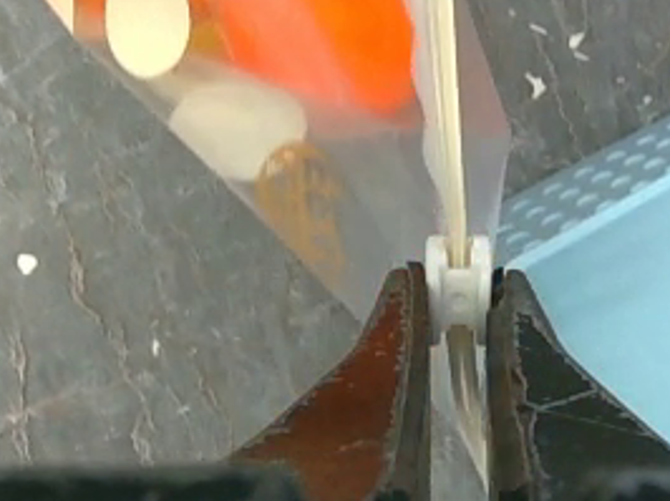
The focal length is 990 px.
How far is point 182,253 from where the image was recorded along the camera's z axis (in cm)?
37.6

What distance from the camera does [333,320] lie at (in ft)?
1.295

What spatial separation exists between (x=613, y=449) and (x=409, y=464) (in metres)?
0.017

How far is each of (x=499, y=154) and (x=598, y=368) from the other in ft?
0.353

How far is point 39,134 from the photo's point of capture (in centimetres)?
35.7

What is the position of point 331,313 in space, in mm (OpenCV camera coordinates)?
(0, 24, 394)

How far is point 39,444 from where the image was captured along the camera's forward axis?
0.382 meters

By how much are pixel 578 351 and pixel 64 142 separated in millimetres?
224

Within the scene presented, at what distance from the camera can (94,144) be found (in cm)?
36.1

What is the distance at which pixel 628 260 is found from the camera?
1.359 feet

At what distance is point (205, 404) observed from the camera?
392 millimetres

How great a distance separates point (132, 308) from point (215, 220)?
44 millimetres

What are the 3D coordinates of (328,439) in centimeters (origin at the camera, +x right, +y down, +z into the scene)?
(0.0, 1.6, 8.6)

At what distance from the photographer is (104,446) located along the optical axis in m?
0.388

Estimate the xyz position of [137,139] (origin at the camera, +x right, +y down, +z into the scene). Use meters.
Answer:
(-0.070, -0.040, 0.363)

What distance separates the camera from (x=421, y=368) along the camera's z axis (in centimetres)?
10.6

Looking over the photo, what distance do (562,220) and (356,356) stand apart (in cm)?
24.2
